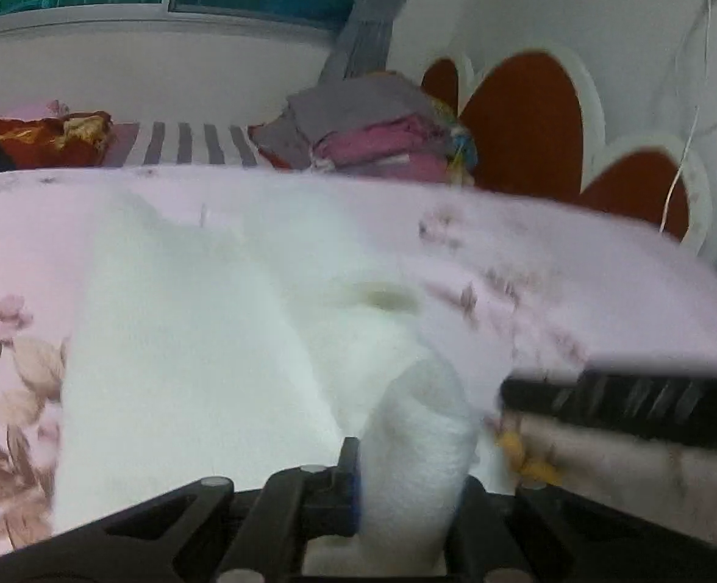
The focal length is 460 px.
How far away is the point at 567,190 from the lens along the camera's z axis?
116.0 cm

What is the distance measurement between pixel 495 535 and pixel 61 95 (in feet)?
6.403

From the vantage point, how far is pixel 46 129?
38.33 inches

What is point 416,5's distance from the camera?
162.4 centimetres

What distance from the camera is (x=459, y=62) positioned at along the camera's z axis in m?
1.587

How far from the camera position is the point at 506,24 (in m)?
1.410

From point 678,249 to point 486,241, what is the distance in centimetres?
53.4

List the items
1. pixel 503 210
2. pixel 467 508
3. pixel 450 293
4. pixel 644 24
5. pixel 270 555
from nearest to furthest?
pixel 270 555 → pixel 467 508 → pixel 450 293 → pixel 503 210 → pixel 644 24

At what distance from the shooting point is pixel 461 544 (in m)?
0.068

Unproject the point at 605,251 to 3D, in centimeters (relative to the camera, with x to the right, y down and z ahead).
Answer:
(34.7, -6.5, 57.3)

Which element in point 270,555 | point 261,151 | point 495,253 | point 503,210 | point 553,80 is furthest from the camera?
point 261,151

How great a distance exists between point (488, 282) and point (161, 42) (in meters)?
1.670

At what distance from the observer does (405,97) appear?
1.452 meters

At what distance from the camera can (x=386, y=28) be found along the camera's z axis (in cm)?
164.0

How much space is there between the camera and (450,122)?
1419 millimetres

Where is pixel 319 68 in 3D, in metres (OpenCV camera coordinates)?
(-0.169, -0.939, 1.737)

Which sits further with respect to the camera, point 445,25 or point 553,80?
point 445,25

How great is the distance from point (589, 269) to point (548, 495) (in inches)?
19.42

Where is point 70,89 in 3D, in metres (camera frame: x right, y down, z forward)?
(-1.119, -0.821, 1.378)

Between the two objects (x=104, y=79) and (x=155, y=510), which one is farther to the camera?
(x=104, y=79)

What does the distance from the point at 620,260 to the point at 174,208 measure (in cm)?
56.4

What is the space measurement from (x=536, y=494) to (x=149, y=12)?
1908mm
